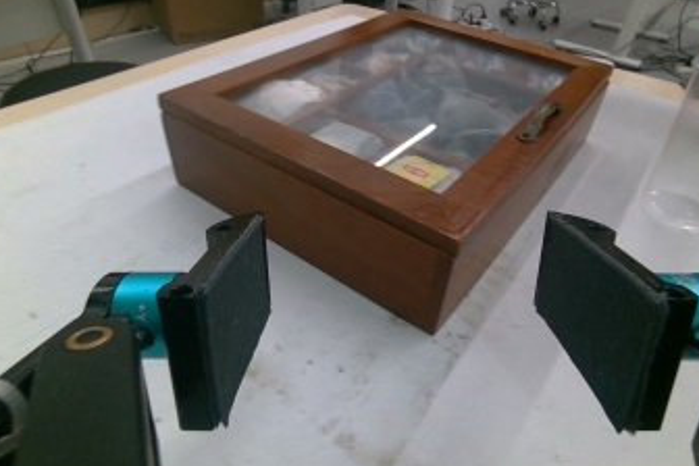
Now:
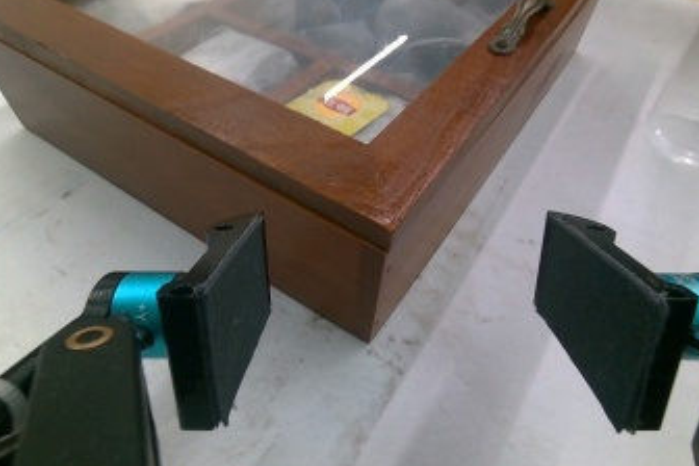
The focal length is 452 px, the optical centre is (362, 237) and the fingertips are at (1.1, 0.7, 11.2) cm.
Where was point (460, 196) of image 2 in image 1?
[497, 239]
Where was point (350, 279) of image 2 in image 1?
[427, 281]
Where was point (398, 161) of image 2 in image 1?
[460, 204]
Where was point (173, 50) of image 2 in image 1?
[305, 132]
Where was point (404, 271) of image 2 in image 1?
[462, 281]
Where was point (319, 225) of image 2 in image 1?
[410, 243]
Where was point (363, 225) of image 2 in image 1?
[441, 240]
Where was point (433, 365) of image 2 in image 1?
[480, 352]
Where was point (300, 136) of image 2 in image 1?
[397, 187]
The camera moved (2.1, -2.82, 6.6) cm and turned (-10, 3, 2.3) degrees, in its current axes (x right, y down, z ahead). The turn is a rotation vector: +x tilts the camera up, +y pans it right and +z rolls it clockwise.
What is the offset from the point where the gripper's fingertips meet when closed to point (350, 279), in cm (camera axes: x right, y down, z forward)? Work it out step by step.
In image 1: (427, 281)
Lens distortion: small
Without the rotation = (427, 281) rotated by (10, -3, -2.3) degrees = (403, 200)
Disparity in y = 200 - 279 = -79 px
Pixels from centre = 200 - 237 = -37 px
Depth = (focal length * move down - pixels from centre * move ahead) / disparity = (452 * (-2.82) - (-37) * 6.6) / (-79) = (-1274.64 - (-244.2)) / (-79) = -1030.44 / (-79) = 13.0 cm
Right of the camera = (x - centre x) * depth / focal length = (350 - 362) * 13.0 / 452 = -0.3 cm
Down from the camera = (y - centre y) * depth / focal length = (279 - 237) * 13.0 / 452 = 1.2 cm
Offset = (right, down, depth) - fingertips = (-0.3, 1.2, 13.0) - (1.1, 0.7, 11.2) = (-1.4, 0.5, 1.8) cm
Between the fingers? maybe
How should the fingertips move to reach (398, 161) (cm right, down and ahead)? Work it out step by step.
In image 1: (460, 204)
Lens distortion: small
Without the rotation = (460, 204) rotated by (10, -3, -2.3) degrees = (435, 120)
Disparity in y = 120 - 161 = -41 px
Pixels from centre = 120 - 237 = -117 px
Depth = (focal length * move down - pixels from centre * move ahead) / disparity = (452 * (-2.82) - (-117) * 6.6) / (-41) = (-1274.64 - (-772.2)) / (-41) = -502.44 / (-41) = 12.3 cm
Right of the camera = (x - centre x) * depth / focal length = (398 - 362) * 12.3 / 452 = 1.0 cm
Down from the camera = (y - centre y) * depth / focal length = (161 - 237) * 12.3 / 452 = -2.1 cm
Offset = (right, down, depth) - fingertips = (1.0, -2.1, 12.3) - (1.1, 0.7, 11.2) = (-0.1, -2.8, 1.1) cm
Between the fingers? no
